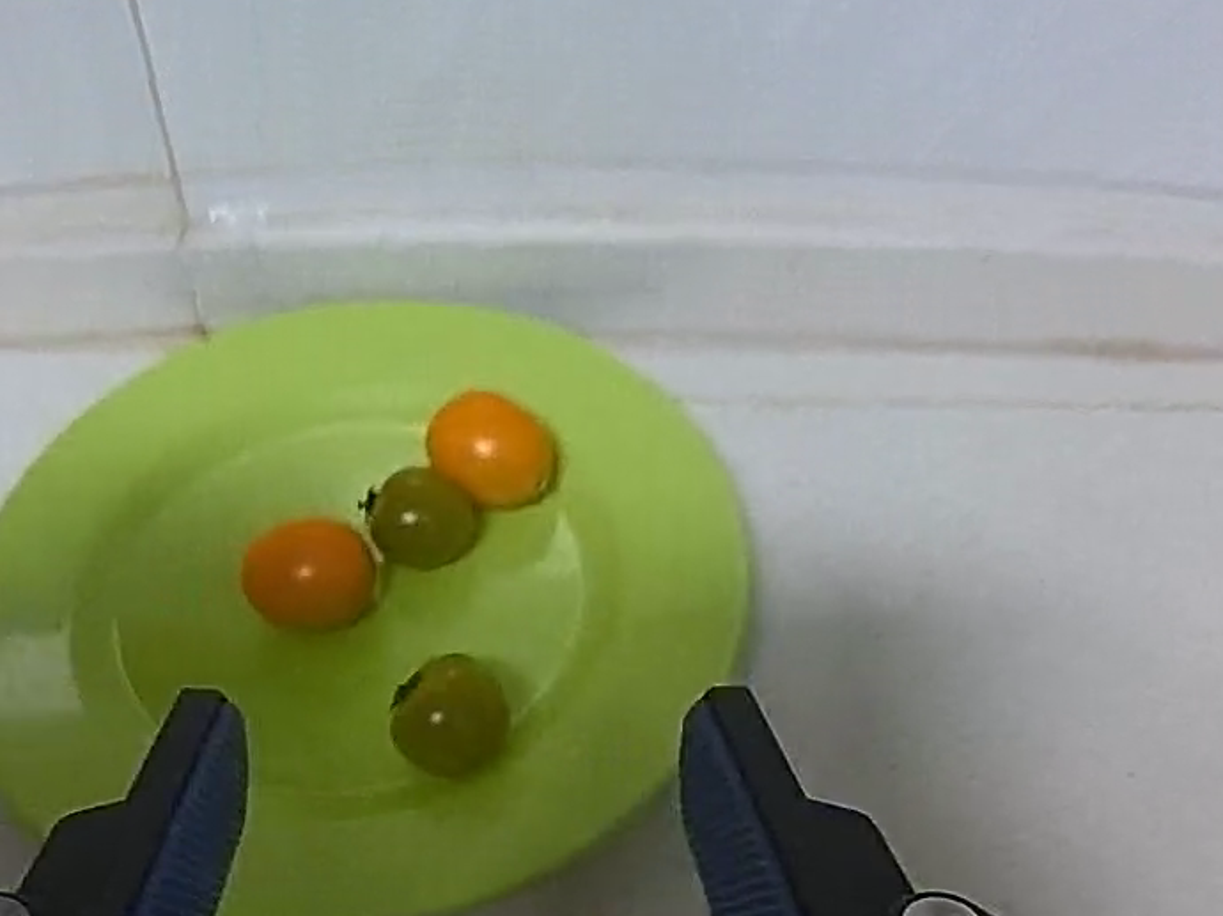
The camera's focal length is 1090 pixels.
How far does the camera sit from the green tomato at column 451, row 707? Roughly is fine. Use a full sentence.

Seen from the camera, the green tomato at column 451, row 707 lies at a depth of 0.24 m.

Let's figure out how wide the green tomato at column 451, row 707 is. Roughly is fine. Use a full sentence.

A gripper closing on the green tomato at column 451, row 707 needs an opening of about 0.03 m.

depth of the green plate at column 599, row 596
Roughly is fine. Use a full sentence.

Along the camera's viewing axis, the green plate at column 599, row 596 is 0.29 m out.

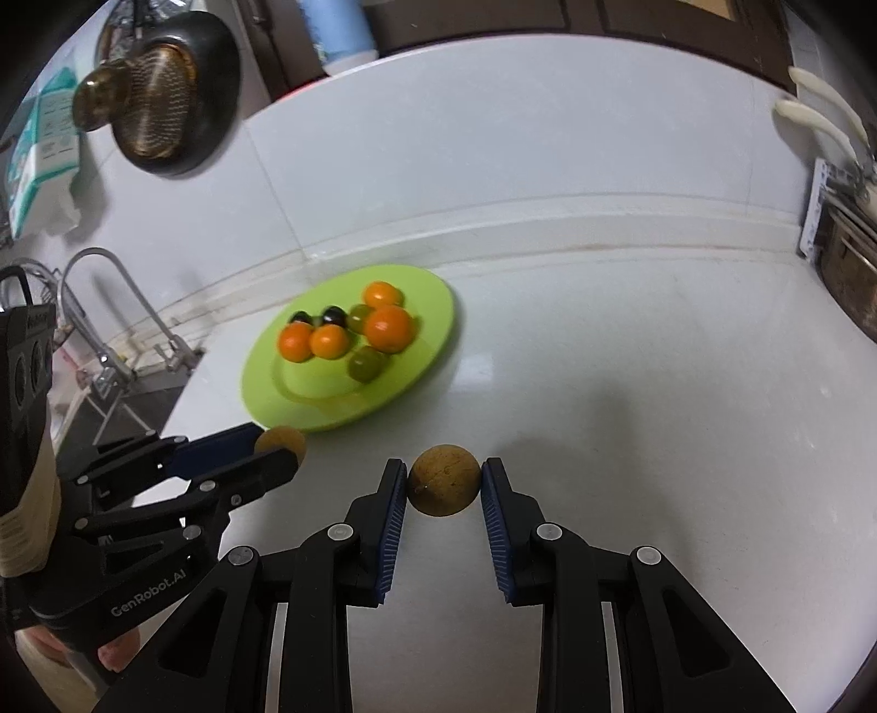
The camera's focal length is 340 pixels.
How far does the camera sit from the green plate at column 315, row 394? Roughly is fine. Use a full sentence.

Seen from the camera, the green plate at column 315, row 394 lies at a depth of 0.27 m.

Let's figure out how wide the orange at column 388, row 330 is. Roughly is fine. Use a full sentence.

A gripper closing on the orange at column 388, row 330 needs an opening of about 0.04 m.

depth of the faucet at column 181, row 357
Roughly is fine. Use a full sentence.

Along the camera's viewing axis, the faucet at column 181, row 357 is 0.38 m out.

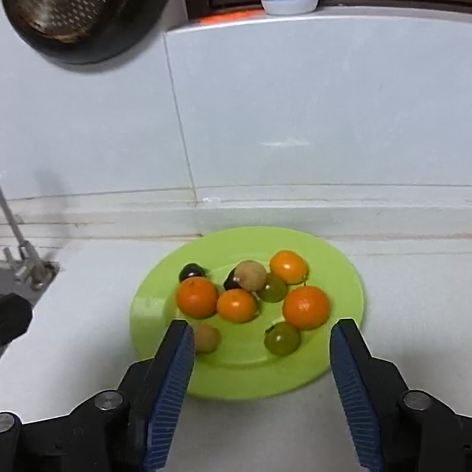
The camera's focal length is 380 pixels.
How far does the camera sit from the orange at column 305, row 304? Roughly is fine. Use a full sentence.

Seen from the camera, the orange at column 305, row 304 lies at a depth of 0.30 m.

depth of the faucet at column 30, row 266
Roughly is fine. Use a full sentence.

Along the camera's viewing axis, the faucet at column 30, row 266 is 0.42 m out.

